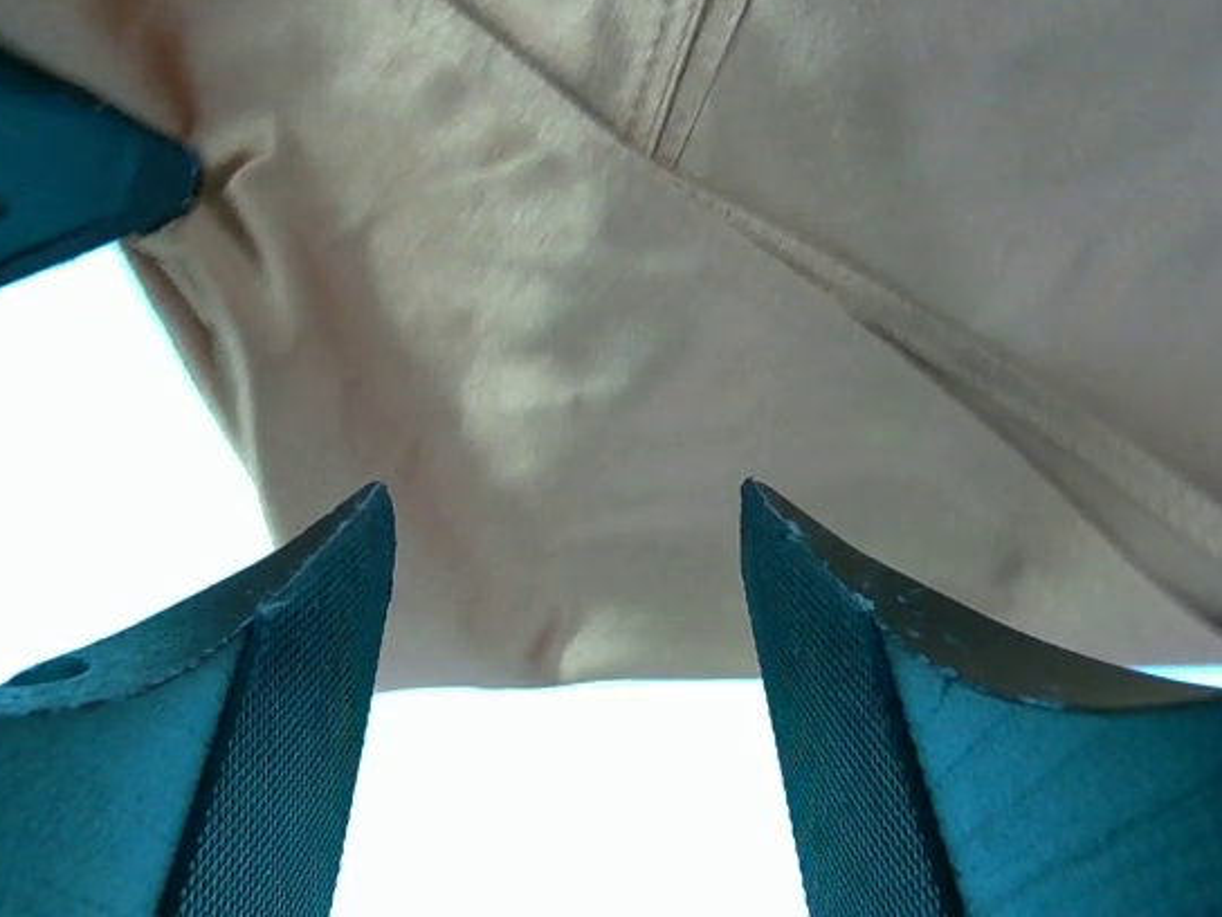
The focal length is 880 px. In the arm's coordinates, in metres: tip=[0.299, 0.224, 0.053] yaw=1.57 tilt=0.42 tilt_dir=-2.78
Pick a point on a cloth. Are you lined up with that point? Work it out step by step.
Cloth: pixel (654, 174)
Spot straight below the gripper: (596, 380)
Error right in the picture ≈ 0.011 m
Error up in the picture ≈ 0.045 m
Picture right, in the arm's axes = (cos(yaw), sin(yaw)) = (cos(1.57), sin(1.57)) = (0.001, 1.000)
Picture up, in the arm's axes = (-sin(yaw), cos(yaw)) = (-1.000, 0.001)
Move = error right × picture right + error up × picture up = 0.011 × (0.001, 1.000) + 0.045 × (-1.000, 0.001) = (-0.045, 0.011) m
Goal = tip + move = (0.299, 0.224) + (-0.045, 0.011) = (0.254, 0.235) m
Length of the move = √((-0.045)² + 0.011²) = 0.046 m
Lined up (within 0.02 m)? 0.046 ≥ 0.02, so no
